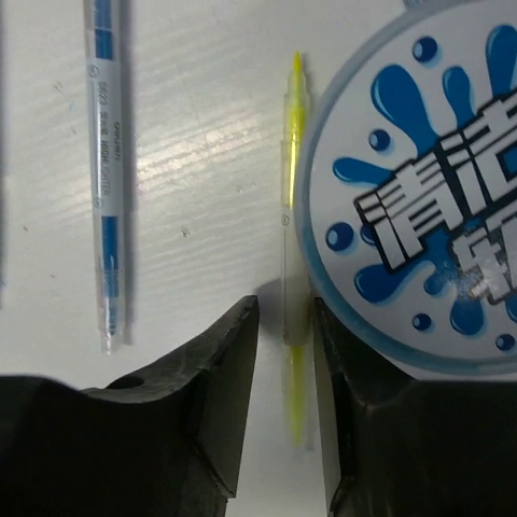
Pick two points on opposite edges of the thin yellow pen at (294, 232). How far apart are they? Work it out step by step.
Physical span ≈ 14.1 cm
Opposite edges: (293, 59), (297, 445)
Span in pixels = sqrt((297 - 293)^2 + (445 - 59)^2) = 386 px
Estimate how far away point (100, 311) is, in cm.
15.6
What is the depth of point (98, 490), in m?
0.044
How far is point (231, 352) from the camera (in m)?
0.098
